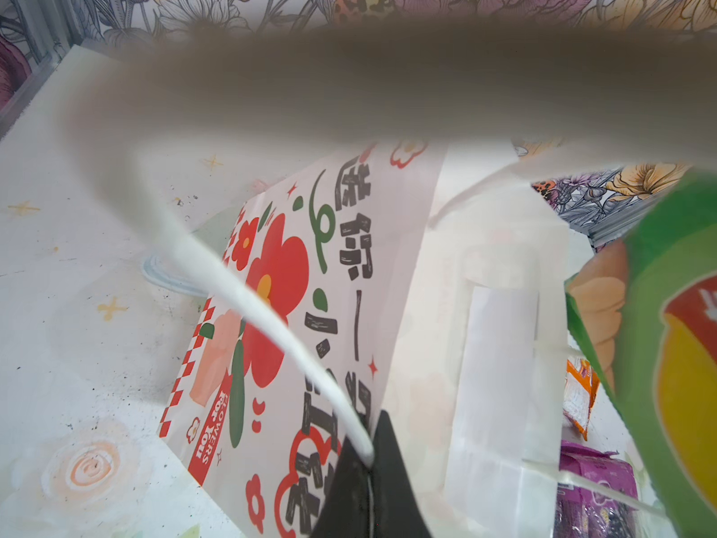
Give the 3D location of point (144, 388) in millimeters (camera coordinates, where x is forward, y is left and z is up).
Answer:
(310, 209, -109)

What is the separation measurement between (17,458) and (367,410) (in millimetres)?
343

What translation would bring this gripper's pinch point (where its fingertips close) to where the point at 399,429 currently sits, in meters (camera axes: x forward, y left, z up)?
(0.107, -0.024, -0.051)

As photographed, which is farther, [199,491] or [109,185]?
[109,185]

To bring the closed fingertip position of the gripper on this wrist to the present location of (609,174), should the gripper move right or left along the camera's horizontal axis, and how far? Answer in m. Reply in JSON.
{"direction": "right", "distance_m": 0.573}

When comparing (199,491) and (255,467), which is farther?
(199,491)

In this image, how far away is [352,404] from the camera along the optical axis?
0.09 metres

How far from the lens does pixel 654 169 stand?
25.39 inches

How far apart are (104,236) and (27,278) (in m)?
0.07

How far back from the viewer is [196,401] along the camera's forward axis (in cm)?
21.0

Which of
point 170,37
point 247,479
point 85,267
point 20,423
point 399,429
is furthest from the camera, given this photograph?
point 170,37

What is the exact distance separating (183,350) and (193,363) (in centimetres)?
11.5

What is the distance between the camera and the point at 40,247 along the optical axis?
1.053ft

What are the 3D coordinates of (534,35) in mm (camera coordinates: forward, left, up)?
(404, -248, 307)

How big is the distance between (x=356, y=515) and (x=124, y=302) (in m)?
0.36

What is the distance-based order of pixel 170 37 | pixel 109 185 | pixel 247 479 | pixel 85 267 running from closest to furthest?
pixel 247 479 < pixel 85 267 < pixel 109 185 < pixel 170 37

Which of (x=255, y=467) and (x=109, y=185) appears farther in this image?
(x=109, y=185)

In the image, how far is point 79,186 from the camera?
0.36m

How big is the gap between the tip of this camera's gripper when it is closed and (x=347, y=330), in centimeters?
3.0

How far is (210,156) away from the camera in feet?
1.44

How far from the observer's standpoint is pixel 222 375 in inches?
7.16

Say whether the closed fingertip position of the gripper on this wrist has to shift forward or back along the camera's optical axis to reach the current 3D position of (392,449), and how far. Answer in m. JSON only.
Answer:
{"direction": "back", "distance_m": 0.018}

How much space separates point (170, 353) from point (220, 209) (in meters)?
0.18

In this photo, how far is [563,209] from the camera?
77.3 cm

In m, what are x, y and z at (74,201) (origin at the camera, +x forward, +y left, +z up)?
(0.349, 0.316, 0.070)

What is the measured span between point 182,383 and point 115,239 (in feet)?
0.68

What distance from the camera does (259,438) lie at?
13.6 centimetres
